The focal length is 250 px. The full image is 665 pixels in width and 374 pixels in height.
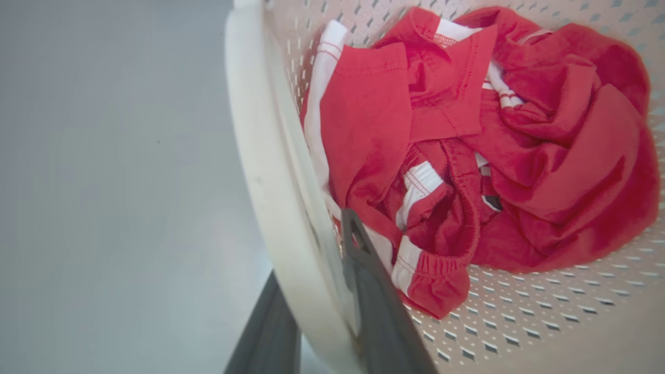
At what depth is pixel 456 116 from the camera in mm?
184

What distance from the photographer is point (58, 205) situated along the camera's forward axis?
187 millimetres

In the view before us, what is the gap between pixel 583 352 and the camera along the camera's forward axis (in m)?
0.121

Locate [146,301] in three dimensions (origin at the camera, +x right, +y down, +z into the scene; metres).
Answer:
(-0.146, 0.080, 0.197)

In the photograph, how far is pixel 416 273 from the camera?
0.570ft

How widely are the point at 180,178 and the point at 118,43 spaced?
0.116m

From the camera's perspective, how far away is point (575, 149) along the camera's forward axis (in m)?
0.170

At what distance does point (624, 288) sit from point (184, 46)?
350 millimetres

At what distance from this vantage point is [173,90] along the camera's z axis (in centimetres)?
19.8

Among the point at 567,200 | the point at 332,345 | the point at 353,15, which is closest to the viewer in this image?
the point at 332,345

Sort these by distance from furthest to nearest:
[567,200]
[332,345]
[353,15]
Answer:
[567,200]
[353,15]
[332,345]

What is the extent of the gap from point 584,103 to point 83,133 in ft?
1.218

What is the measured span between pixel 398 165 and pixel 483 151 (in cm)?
7.3

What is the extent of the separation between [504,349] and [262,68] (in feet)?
0.567

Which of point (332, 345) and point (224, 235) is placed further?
point (224, 235)

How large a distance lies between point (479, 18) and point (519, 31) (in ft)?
0.118

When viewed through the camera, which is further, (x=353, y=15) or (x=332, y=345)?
(x=353, y=15)

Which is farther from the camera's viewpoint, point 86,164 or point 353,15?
point 86,164

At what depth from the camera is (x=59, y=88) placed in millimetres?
185

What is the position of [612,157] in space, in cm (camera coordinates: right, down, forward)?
(19.6, -3.0, 17.4)

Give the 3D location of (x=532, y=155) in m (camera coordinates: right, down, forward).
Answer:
(0.145, -0.033, 0.186)

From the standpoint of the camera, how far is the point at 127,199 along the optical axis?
19.3 cm

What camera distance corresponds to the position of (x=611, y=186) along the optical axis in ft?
0.588
